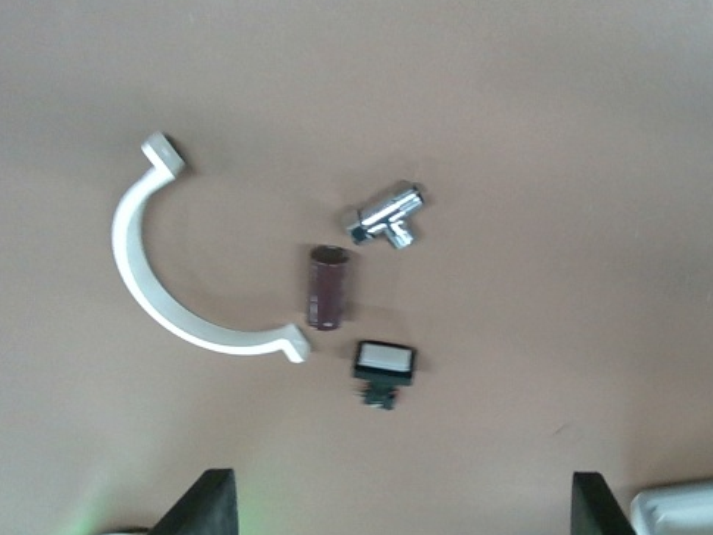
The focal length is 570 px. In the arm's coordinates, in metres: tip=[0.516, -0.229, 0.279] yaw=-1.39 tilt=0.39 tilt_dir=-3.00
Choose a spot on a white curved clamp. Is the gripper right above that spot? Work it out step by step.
White curved clamp: at (143, 282)
Where the gripper would land: (431, 195)
Offset right in the picture ≈ -0.226 m
Offset up in the picture ≈ -0.064 m
Picture right, in the arm's axes = (cos(yaw), sin(yaw)) = (cos(-1.39), sin(-1.39)) = (0.180, -0.984)
Picture up, in the arm's axes = (-sin(yaw), cos(yaw)) = (0.984, 0.180)
Move = offset right · picture right + offset up · picture up = -0.226 · (0.180, -0.984) + (-0.064) · (0.984, 0.180) = (-0.104, 0.211) m
New position = tip + move = (0.516, -0.229) + (-0.104, 0.211) = (0.412, -0.018) m
Length of the move = √((-0.104)² + 0.211²) = 0.235 m
Lined up (within 0.02 m)? 0.235 ≥ 0.02, so no
